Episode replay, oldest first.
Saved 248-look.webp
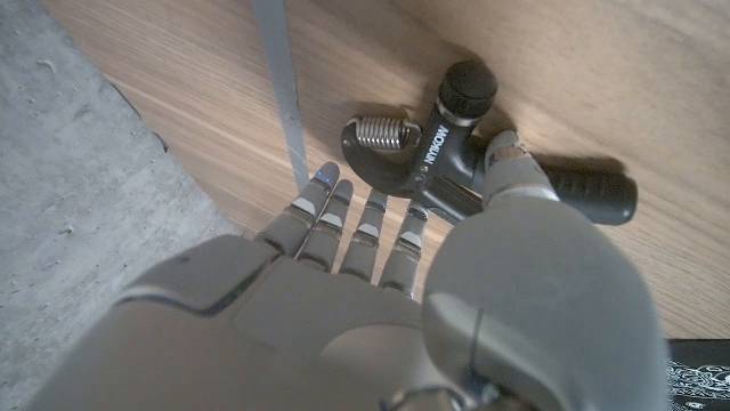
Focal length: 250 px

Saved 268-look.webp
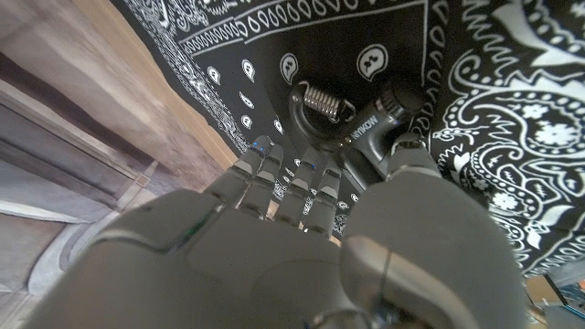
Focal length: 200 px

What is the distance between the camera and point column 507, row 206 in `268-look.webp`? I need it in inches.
4.2
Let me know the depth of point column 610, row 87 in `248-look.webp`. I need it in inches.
3.5
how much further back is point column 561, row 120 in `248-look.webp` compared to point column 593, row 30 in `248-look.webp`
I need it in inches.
1.0
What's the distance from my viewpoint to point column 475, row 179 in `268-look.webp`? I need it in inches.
4.2
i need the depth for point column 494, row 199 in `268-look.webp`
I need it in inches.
4.2
